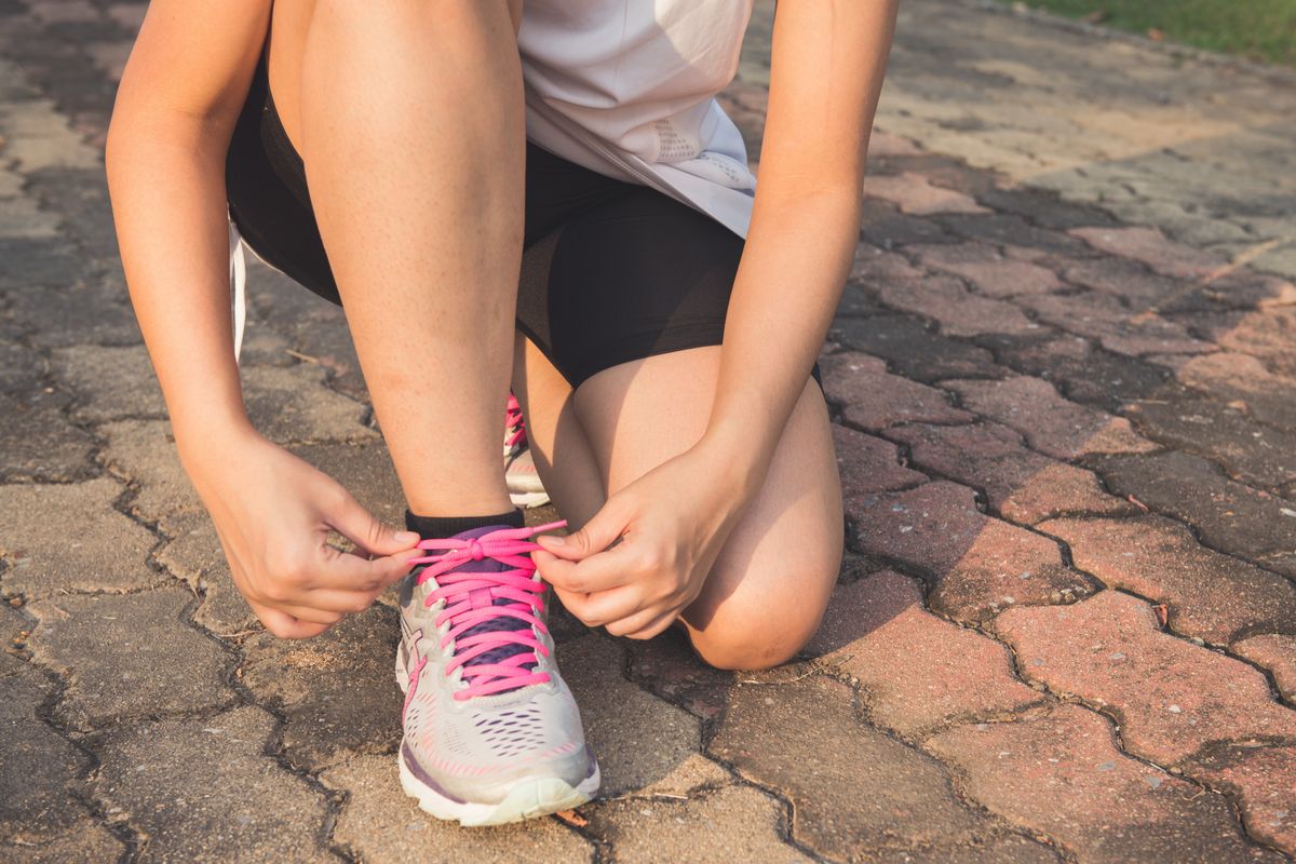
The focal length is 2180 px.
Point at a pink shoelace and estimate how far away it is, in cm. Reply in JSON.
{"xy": [484, 608], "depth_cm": 124.0}
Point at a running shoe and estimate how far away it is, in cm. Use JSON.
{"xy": [485, 686], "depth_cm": 121.9}
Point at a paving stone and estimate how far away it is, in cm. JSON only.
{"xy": [963, 551], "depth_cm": 152.0}
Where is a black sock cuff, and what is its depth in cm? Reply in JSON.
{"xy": [459, 524], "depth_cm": 125.0}
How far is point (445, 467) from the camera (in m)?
1.238
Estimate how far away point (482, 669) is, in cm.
122.6
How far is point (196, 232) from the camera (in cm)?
128.2
